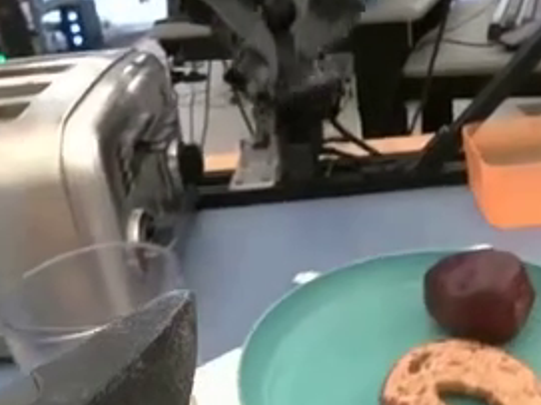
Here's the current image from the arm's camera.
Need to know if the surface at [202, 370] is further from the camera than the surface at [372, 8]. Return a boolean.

False

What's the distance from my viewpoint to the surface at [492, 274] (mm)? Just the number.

425

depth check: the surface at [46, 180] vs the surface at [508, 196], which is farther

surface at [508, 196]

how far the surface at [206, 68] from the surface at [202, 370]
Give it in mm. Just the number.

726

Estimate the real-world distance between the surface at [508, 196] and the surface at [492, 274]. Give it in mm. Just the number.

189

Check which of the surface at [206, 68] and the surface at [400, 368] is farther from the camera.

surface at [206, 68]

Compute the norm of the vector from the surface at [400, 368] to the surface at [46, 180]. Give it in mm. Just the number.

268

